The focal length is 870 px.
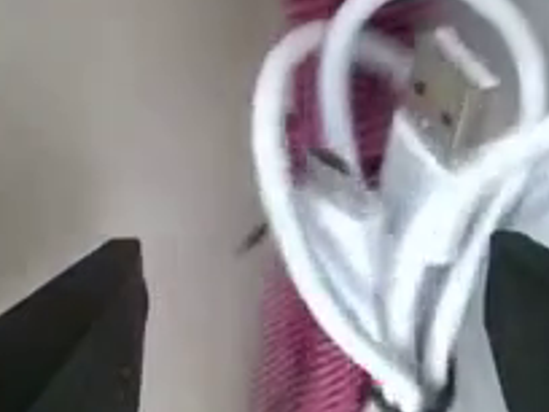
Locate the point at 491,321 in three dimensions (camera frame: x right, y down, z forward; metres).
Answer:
(0.025, 0.013, 0.107)

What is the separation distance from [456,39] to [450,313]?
44mm

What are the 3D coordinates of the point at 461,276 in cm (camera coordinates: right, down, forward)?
(2.9, 1.1, 14.0)

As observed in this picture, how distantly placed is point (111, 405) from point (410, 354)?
7.0 cm

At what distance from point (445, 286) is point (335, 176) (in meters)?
0.025

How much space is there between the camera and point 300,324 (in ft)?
0.536

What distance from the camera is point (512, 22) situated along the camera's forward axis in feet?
0.401

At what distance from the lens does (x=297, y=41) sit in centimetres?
13.0

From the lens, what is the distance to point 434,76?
13.2 cm

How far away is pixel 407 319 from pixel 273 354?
4.1 centimetres

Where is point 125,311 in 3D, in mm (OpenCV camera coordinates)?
(-16, 11, 92)

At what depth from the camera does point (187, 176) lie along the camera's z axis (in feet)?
0.552

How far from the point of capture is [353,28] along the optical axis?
0.418 ft

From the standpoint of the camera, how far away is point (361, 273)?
144 millimetres

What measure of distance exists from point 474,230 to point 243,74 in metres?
0.047

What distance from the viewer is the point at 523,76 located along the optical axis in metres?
0.125

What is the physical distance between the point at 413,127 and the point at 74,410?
0.247 feet

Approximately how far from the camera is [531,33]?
12.2 centimetres
